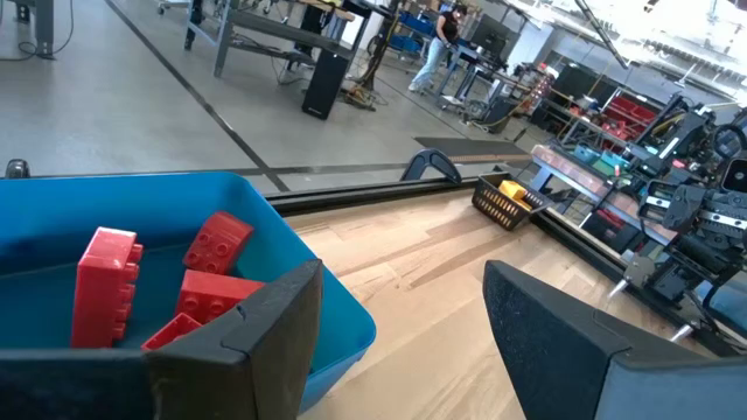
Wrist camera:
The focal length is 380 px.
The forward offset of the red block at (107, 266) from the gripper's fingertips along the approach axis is 6.8 cm.
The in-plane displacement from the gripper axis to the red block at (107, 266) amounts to 14.3 cm left and 3.2 cm down.
